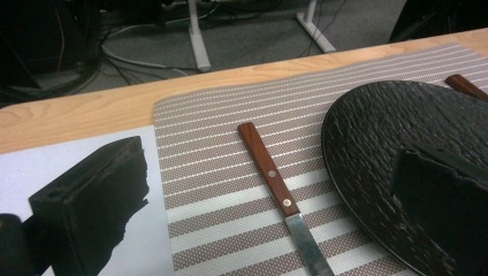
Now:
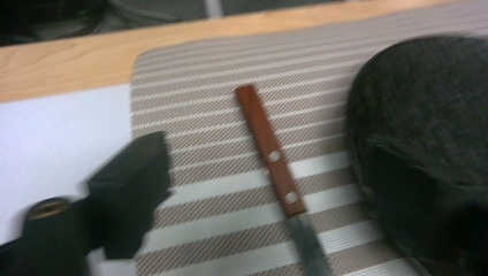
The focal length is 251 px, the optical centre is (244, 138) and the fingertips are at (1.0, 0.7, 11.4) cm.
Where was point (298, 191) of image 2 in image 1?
[292, 198]
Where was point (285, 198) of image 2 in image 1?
[282, 203]
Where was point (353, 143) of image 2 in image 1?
[327, 162]
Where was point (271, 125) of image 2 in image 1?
[268, 151]
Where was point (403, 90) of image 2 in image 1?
[360, 122]
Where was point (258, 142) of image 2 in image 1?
[258, 164]
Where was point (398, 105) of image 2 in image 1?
[358, 133]
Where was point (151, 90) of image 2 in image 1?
[171, 129]
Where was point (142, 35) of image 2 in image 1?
[155, 86]
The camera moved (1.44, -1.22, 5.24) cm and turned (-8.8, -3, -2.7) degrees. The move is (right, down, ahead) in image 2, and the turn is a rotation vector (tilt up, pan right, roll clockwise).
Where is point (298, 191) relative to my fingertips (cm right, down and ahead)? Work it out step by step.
Same point in image 1: (292, 198)
Lens distortion: small
Corrected for the turn = (292, 198) rotated by (8.8, 3, 2.7) degrees = (302, 161)
Disparity in y = 161 - 191 = -30 px
Pixels from centre = 161 - 138 = 23 px
Depth = (focal length * move down - pixels from centre * move ahead) / disparity = (251 * (-1.22) - 23 * 5.24) / (-30) = (-306.22 - 120.52) / (-30) = -426.74 / (-30) = 14.2 cm
Right of the camera = (x - centre x) * depth / focal length = (298 - 244) * 14.2 / 251 = 3.1 cm
Down from the camera = (y - centre y) * depth / focal length = (191 - 138) * 14.2 / 251 = 3.0 cm
From the fingertips = (right, down, depth) - fingertips = (3.1, 3.0, 14.2) - (1.0, 0.7, 11.4) = (2.1, 2.3, 2.8) cm
If I closed now, would that point be between the fingertips? no
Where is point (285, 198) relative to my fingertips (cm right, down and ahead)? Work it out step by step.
Same point in image 1: (282, 203)
Lens distortion: small
Corrected for the turn = (282, 203) rotated by (8.8, 3, 2.7) degrees = (292, 166)
Disparity in y = 166 - 198 = -32 px
Pixels from centre = 166 - 138 = 28 px
Depth = (focal length * move down - pixels from centre * move ahead) / disparity = (251 * (-1.22) - 28 * 5.24) / (-32) = (-306.22 - 146.72) / (-32) = -452.94 / (-32) = 14.2 cm
Right of the camera = (x - centre x) * depth / focal length = (285 - 244) * 14.2 / 251 = 2.3 cm
Down from the camera = (y - centre y) * depth / focal length = (198 - 138) * 14.2 / 251 = 3.4 cm
From the fingertips = (right, down, depth) - fingertips = (2.3, 3.4, 14.2) - (1.0, 0.7, 11.4) = (1.3, 2.7, 2.8) cm
If I closed now, would that point be between the fingertips? no
